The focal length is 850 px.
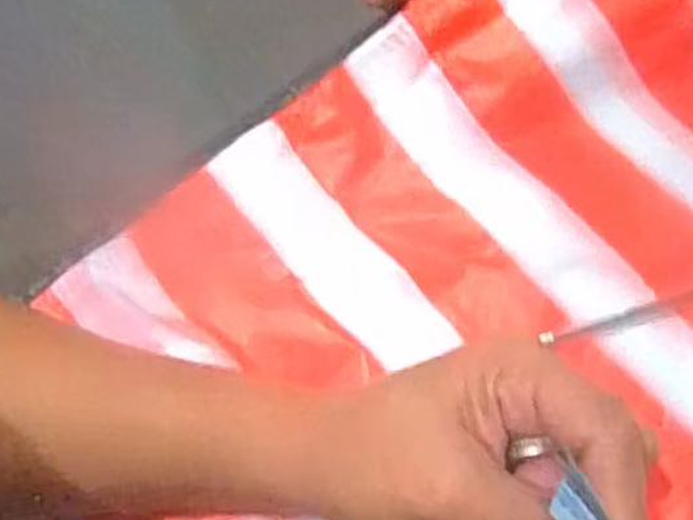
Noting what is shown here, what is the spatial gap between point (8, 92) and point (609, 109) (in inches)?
60.37

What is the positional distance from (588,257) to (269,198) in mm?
138

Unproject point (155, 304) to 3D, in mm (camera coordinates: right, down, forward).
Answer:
(-75, 18, 351)

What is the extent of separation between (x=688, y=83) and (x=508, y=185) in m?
0.095

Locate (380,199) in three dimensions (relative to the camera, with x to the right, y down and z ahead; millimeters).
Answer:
(15, -26, 367)

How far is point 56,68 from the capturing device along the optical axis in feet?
5.613

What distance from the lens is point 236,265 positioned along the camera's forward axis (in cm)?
34.8

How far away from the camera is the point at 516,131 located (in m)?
0.373

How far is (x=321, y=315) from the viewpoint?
1.124 ft

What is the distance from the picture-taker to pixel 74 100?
171.6 centimetres

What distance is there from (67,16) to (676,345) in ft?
5.242

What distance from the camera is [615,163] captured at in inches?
14.28

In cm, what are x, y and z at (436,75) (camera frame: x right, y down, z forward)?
(4.1, -8.1, 37.5)

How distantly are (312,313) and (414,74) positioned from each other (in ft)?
0.382

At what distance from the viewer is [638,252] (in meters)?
0.350

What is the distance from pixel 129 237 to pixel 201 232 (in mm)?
29

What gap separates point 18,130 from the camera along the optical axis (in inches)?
66.45

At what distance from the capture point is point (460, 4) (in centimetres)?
37.0
